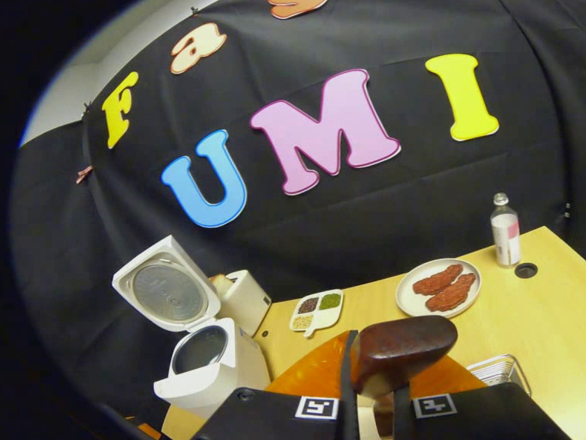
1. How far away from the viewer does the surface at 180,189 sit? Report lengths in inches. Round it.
32 in
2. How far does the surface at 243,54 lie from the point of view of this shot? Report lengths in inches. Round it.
23 in
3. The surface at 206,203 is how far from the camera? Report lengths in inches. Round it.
31 in
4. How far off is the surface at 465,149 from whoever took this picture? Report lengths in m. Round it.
0.53 m
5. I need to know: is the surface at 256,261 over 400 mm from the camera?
Yes
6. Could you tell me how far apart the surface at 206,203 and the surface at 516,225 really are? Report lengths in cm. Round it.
87 cm
